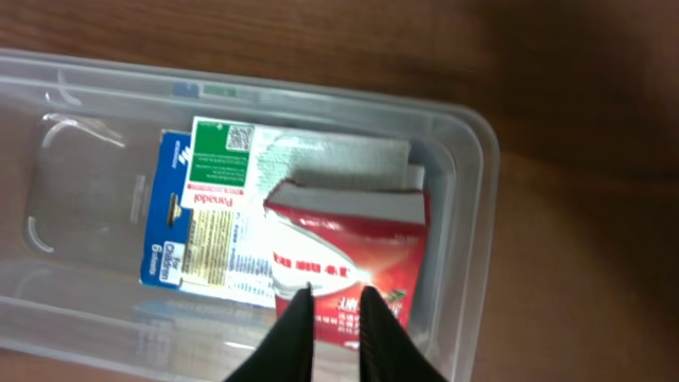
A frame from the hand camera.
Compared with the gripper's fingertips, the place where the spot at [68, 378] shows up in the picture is lower.
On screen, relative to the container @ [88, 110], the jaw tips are lower.
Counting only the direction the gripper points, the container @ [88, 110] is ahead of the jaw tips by 18.8 centimeters.
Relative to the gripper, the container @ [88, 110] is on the left.
